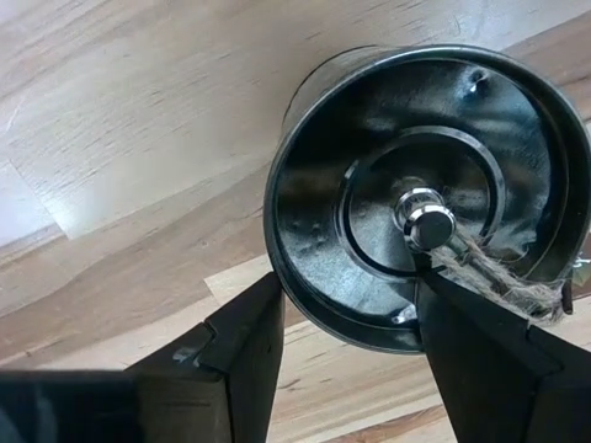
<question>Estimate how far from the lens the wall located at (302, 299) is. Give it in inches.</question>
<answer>Around 4.2in.</answer>
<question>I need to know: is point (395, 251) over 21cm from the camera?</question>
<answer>no</answer>
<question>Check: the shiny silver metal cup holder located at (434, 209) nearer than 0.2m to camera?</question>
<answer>yes</answer>
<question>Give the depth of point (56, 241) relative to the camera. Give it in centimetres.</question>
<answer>About 17.7cm from the camera.</answer>
